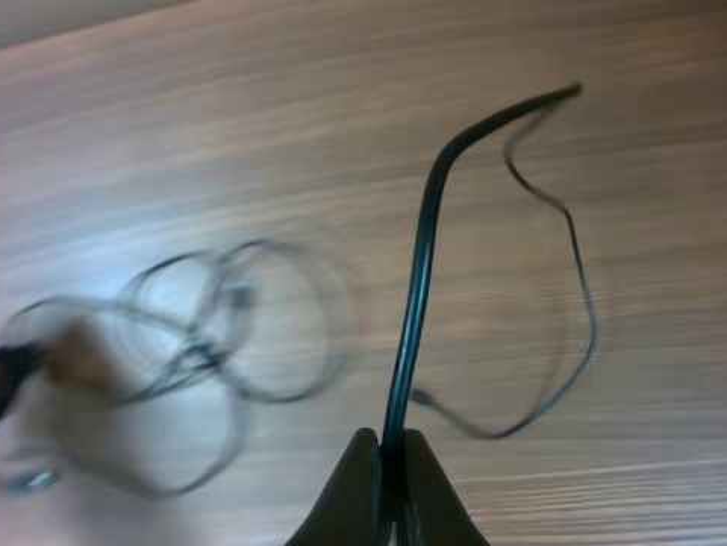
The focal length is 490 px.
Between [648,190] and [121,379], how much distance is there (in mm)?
516

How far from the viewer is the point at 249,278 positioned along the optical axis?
18.61 inches

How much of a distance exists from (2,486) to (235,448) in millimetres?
243

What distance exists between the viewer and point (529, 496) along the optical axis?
1.305 ft

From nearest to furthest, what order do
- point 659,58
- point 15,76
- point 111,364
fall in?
point 659,58 → point 111,364 → point 15,76

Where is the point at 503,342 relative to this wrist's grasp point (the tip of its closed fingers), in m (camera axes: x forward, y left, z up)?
(0.324, -0.116, -0.025)

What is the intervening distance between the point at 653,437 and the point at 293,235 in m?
0.36

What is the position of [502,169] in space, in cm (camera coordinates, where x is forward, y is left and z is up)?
(43.9, -12.6, 9.4)

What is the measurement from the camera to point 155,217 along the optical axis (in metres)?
0.50

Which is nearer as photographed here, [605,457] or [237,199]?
[605,457]

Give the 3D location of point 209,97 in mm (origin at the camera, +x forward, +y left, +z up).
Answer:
(508, 156, 178)

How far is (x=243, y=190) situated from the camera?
48.6cm

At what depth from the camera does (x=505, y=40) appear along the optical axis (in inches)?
17.90

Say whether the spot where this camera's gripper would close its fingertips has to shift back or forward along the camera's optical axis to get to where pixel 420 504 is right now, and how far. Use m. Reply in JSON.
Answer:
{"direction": "back", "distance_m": 0.031}

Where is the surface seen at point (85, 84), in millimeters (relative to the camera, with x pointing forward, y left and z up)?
(540, 297, 203)

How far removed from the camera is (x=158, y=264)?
494 mm

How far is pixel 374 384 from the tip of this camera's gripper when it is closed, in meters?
0.35

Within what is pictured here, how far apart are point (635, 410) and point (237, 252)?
379 millimetres

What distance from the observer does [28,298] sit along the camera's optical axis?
0.52m

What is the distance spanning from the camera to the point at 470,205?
44.0cm

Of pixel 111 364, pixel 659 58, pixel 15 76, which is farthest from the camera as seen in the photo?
pixel 15 76

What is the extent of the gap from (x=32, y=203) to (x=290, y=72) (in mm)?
305

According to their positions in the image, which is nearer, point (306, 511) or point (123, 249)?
point (306, 511)

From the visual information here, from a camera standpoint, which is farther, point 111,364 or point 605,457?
point 111,364

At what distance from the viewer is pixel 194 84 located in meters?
0.51

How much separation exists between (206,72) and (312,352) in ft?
1.01

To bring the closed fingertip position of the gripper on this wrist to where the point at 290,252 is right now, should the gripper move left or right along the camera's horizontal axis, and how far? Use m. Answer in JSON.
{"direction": "left", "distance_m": 0.073}
